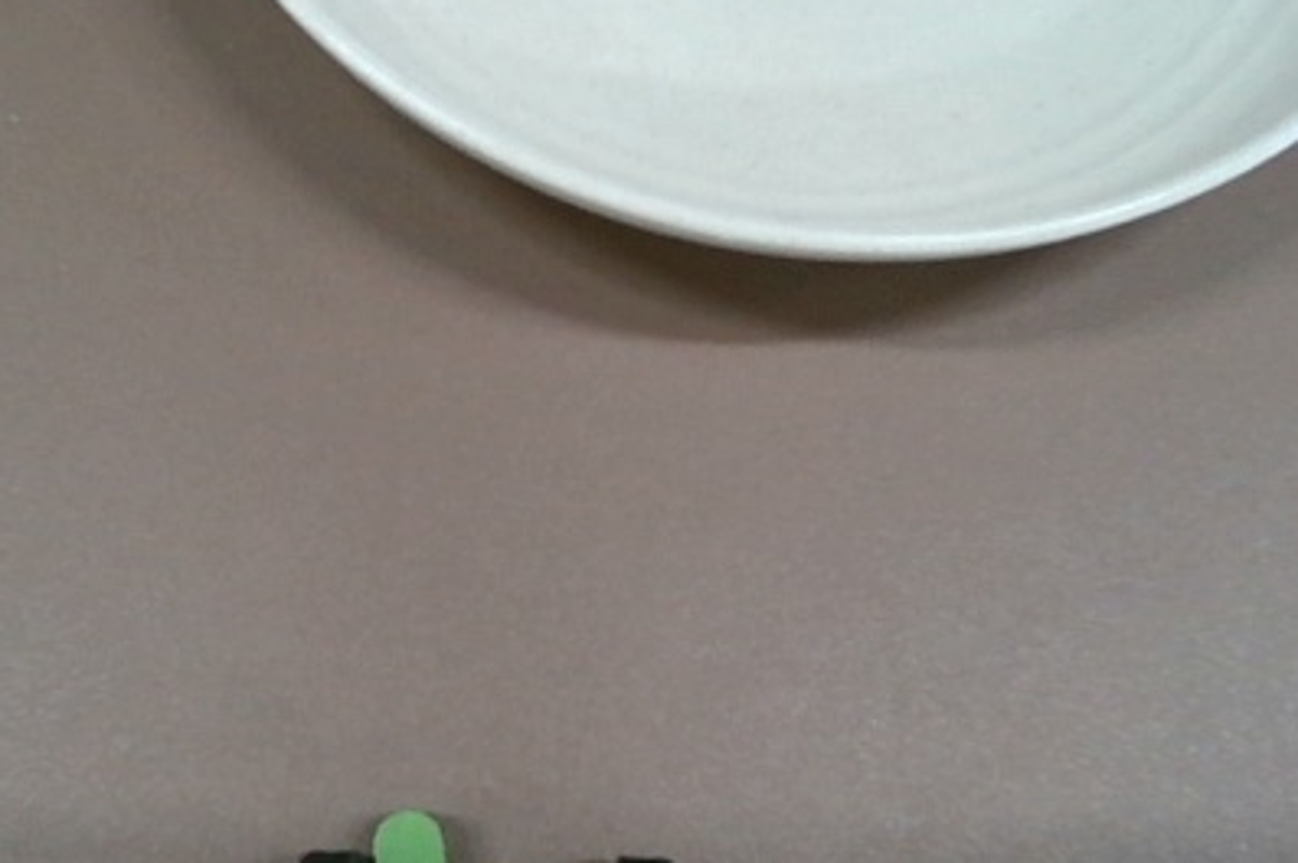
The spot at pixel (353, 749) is 0 mm above the table.
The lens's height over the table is 167 mm.
